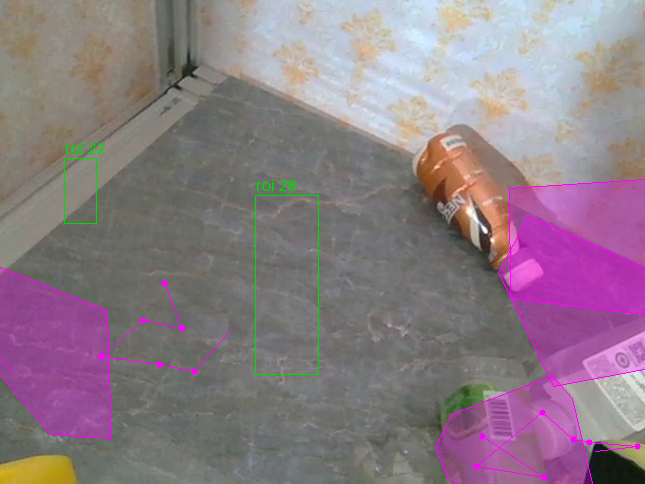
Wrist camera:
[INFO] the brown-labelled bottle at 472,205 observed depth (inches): 18.8
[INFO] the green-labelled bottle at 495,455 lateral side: right
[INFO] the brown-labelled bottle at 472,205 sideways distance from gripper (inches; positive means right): 5.2
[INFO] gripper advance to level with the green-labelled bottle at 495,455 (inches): 6.9
